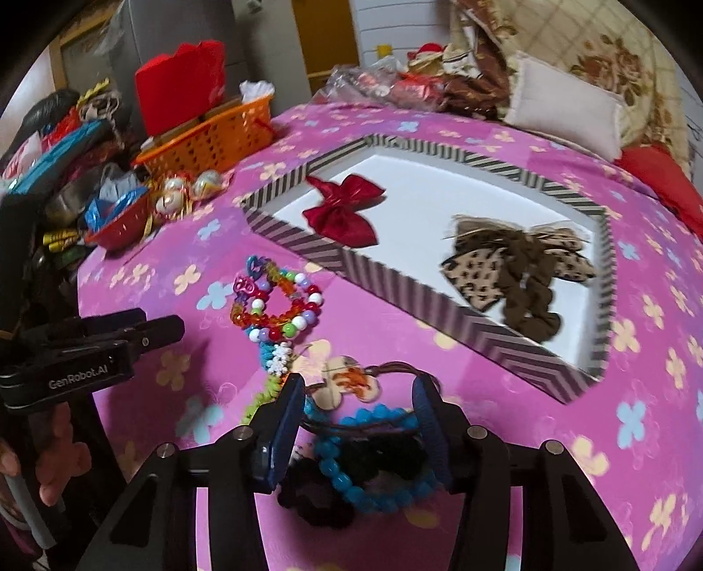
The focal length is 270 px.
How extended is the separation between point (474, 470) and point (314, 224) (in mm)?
215

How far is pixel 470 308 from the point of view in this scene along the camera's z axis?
5.18 inches

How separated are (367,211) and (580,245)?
0.673 ft

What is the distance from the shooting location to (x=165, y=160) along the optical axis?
1.125 feet

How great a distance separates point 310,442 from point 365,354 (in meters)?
0.063

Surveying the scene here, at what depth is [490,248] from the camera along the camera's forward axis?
18.5cm

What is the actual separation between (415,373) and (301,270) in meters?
0.129

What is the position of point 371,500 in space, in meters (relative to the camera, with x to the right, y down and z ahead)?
(0.009, 0.091, 0.108)

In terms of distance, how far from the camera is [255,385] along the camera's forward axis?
16.4cm

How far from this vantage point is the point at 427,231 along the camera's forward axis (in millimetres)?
231

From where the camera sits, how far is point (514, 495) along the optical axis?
101mm

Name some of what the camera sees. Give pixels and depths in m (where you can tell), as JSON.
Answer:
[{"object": "black scrunchie", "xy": [317, 496], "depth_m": 0.111}, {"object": "blue bead bracelet", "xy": [374, 488]}, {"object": "leopard-print scrunchie bow", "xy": [519, 268], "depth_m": 0.153}, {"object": "multicolour bead bracelet", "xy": [281, 303]}, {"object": "wooden charm", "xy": [352, 378], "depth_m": 0.153}, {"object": "red bow", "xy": [345, 211], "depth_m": 0.236}]

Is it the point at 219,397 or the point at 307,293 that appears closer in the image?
the point at 219,397

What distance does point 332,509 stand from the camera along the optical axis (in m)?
0.108

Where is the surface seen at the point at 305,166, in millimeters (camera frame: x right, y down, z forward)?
(-57, -173, 286)

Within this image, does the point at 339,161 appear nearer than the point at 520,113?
Yes

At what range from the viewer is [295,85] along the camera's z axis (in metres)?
1.092

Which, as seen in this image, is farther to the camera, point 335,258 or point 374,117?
point 374,117
